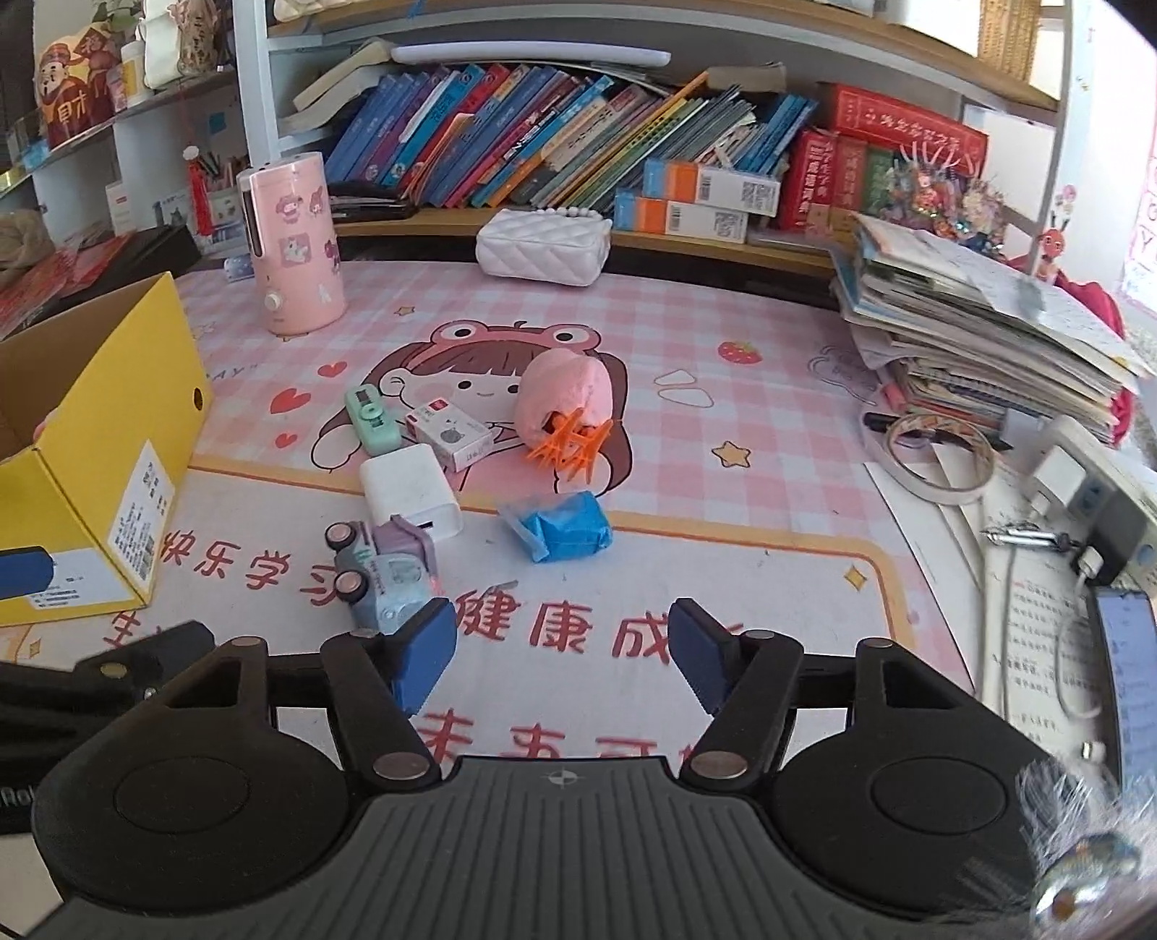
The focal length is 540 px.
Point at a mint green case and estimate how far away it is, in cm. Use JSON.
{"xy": [371, 420], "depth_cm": 33.2}
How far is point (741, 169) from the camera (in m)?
0.527
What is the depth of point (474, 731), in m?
0.205
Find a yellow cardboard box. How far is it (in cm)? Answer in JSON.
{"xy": [131, 434], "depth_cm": 24.4}
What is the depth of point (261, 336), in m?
0.460
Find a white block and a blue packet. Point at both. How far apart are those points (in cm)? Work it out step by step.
White block: at (409, 489), depth ≈ 27.3 cm
Blue packet: at (565, 532), depth ≈ 25.8 cm
Gap across the image ≈ 8.3 cm
Depth gap = 27.3 - 25.8 = 1.5 cm
Straight-line distance = sqrt(gap across the image^2 + depth gap^2) = sqrt(8.3^2 + 1.5^2) = 8.4 cm
